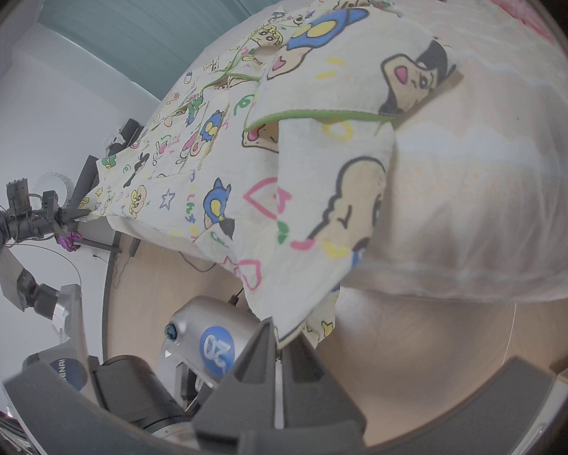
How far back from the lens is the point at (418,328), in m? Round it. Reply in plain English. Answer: From the viewpoint of this photo, the point at (418,328) is 0.34 metres away.
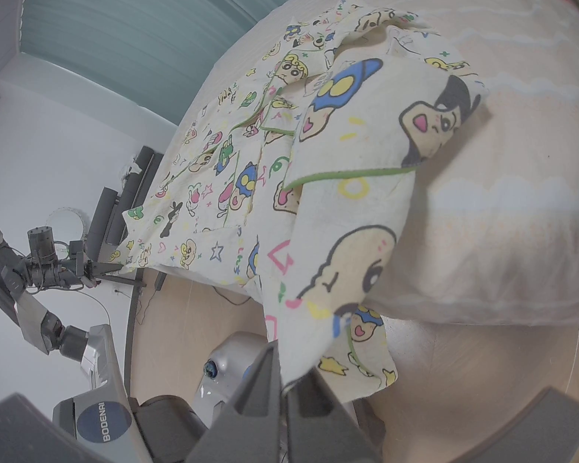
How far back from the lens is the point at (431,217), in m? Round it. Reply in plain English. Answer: From the viewpoint of this photo, the point at (431,217) is 0.09 metres away.
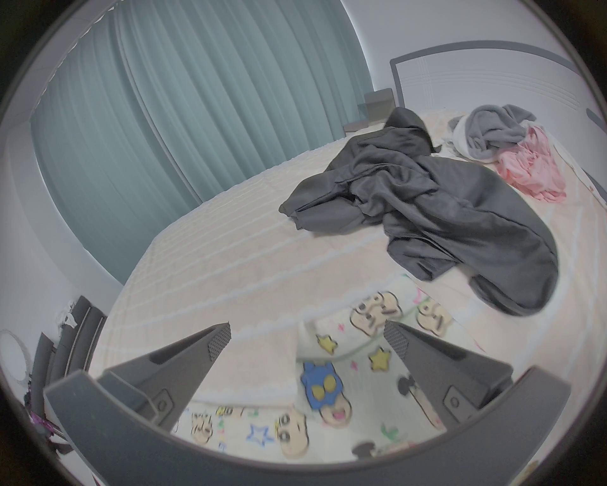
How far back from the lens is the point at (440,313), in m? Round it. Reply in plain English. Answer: From the viewpoint of this photo, the point at (440,313) is 0.13 metres away.
